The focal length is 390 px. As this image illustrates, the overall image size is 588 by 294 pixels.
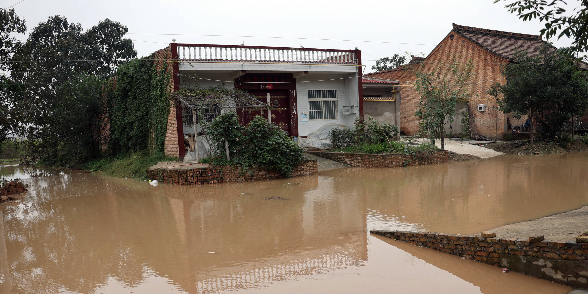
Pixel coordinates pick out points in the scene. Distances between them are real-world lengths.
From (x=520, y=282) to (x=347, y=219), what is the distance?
3.33 metres

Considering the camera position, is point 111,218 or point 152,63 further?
point 152,63

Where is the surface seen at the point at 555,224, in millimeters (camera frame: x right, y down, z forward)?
(3454, 1019, 5102)

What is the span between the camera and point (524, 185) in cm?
954

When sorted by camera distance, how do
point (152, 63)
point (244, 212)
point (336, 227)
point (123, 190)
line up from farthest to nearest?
1. point (152, 63)
2. point (123, 190)
3. point (244, 212)
4. point (336, 227)

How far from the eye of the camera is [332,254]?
204 inches

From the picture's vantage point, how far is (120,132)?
17.2m

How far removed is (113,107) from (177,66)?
6011 millimetres

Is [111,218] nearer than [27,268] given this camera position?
No

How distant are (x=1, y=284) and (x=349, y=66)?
1548 centimetres

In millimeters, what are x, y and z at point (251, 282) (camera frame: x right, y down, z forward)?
(-478, 1525, 4348)

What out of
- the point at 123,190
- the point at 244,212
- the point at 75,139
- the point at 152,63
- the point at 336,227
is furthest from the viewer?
the point at 75,139

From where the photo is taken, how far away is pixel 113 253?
219 inches

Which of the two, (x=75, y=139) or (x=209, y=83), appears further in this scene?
(x=75, y=139)

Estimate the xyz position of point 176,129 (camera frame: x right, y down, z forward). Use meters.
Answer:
(-4.31, -0.63, 14.16)

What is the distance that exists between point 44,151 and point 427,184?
67.4ft

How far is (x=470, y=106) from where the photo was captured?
22.3m

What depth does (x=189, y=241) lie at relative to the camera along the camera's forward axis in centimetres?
598

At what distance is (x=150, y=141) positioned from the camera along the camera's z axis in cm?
1609

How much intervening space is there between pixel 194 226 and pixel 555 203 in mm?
6893

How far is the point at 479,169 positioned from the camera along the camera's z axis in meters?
12.9

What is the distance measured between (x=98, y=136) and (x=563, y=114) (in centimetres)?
2208

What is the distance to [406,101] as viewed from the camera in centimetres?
2550
